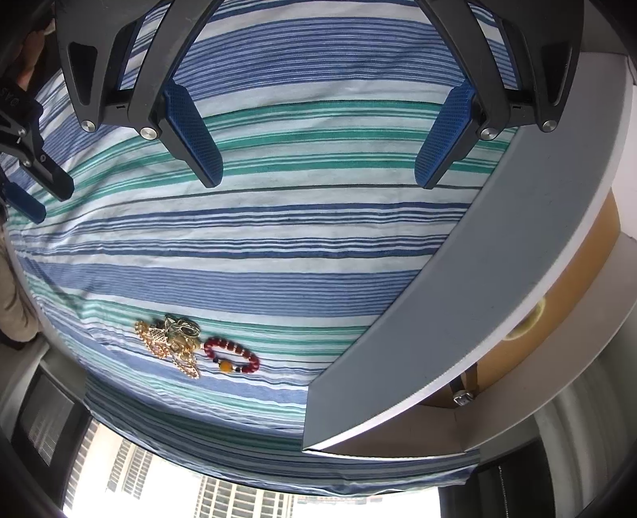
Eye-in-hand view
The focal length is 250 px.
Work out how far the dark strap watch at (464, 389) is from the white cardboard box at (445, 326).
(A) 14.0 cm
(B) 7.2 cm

A

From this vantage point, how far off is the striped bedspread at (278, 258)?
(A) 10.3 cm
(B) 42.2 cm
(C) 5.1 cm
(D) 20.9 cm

D

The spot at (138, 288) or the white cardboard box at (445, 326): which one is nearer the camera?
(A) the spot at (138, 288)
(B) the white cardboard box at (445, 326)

B

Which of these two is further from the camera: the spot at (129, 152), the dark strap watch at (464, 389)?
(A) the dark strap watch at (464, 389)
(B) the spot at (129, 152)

A

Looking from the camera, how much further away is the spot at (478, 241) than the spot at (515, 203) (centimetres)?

2.6 cm

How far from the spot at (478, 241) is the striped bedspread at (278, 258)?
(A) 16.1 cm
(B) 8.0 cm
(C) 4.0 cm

A

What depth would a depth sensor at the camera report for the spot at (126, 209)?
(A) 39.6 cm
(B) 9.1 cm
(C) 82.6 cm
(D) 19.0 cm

D

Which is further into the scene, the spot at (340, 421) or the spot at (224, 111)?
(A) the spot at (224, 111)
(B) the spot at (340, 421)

B

